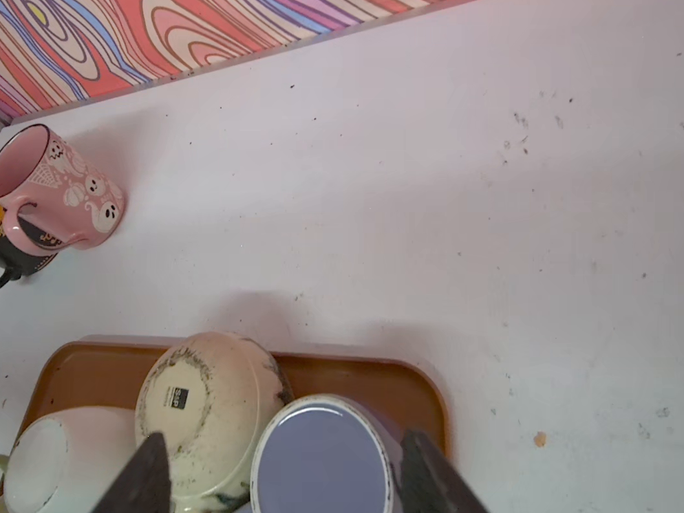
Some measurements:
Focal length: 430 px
Query: The cream mug at pixel (x=218, y=401): nearer than 0.14 meters to the end effector's fingertips?
A) Yes B) No
Result: B
